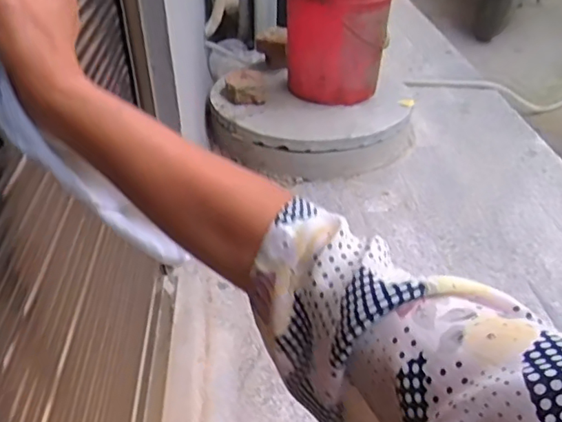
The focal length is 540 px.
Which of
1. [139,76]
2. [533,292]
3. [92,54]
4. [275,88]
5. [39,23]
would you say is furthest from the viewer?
[275,88]

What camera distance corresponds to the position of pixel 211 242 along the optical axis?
0.37m

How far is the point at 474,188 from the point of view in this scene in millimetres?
1488

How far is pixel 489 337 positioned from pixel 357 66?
132.8cm

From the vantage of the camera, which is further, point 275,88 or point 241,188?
point 275,88

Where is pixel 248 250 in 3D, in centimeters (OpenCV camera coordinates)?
(-2.2, 2.7, 36.5)

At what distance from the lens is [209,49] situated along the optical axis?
1986 millimetres

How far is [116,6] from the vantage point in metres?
0.78

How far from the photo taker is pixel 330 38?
1.45m

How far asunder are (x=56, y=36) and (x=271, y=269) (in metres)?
0.21

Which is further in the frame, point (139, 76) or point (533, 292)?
point (533, 292)

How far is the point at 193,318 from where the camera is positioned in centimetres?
105.0

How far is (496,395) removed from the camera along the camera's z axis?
0.23 metres

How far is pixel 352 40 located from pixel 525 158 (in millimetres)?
607

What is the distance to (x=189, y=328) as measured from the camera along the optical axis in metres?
1.03

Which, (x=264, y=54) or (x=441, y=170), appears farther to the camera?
(x=264, y=54)

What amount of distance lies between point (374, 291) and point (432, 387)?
2.35 inches

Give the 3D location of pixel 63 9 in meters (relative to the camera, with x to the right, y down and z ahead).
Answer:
(-0.146, -0.135, 0.351)

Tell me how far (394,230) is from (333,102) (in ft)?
1.50

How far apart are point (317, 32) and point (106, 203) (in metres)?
1.16

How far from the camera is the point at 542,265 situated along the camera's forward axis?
4.012ft

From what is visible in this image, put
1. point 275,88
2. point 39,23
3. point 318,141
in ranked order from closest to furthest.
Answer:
1. point 39,23
2. point 318,141
3. point 275,88

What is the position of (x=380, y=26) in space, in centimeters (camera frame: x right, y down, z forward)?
(26.6, -49.5, 146.4)
